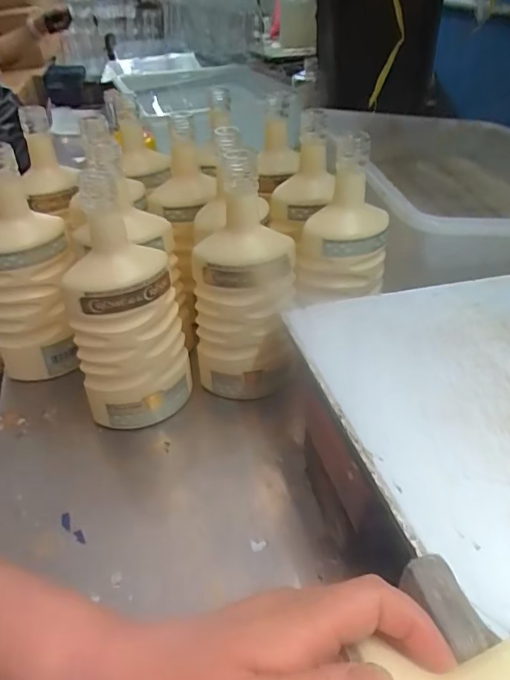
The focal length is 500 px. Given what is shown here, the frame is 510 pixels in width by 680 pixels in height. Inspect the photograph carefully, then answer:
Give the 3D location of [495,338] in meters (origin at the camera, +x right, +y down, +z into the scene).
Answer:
(0.215, -0.001, 0.444)

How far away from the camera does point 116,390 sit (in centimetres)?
49.0

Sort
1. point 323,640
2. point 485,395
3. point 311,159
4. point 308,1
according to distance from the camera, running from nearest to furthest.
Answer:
point 323,640, point 485,395, point 311,159, point 308,1

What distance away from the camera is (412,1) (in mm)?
933

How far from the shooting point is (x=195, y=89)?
3.630 ft

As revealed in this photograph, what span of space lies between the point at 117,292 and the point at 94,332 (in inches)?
1.85

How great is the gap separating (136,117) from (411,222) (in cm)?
36.4

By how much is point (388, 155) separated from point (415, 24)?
396 mm

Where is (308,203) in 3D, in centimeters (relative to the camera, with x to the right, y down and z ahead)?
(6.2, -15.8, 57.6)

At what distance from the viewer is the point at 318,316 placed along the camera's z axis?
1.619ft

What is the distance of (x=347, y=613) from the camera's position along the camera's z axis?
210mm

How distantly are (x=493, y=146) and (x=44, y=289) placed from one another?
75.8 cm

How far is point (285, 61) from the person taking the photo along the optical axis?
1.198 metres

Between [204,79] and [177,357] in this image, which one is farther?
[204,79]

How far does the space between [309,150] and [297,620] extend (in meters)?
0.482

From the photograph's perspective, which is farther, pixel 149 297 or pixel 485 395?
pixel 149 297

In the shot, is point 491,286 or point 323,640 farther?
point 491,286

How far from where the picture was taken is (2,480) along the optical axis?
0.466 meters

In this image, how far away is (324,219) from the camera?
0.521 meters

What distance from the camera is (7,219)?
475 mm

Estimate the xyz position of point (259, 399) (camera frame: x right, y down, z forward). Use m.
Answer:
(0.005, 0.067, 0.555)

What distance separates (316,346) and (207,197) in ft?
0.708

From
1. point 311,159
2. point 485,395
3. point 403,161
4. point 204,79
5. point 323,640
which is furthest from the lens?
point 204,79
